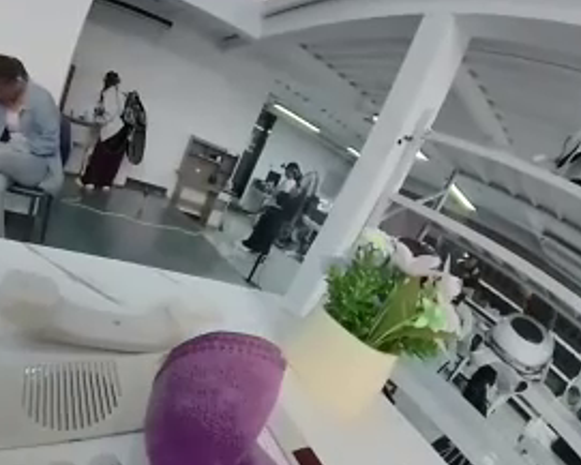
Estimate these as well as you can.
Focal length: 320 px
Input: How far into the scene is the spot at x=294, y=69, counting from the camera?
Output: 4.9 meters
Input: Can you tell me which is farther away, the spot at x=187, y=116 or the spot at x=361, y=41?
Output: The spot at x=187, y=116
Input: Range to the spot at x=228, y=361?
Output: 0.1 meters
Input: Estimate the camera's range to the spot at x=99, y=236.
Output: 2.5 meters
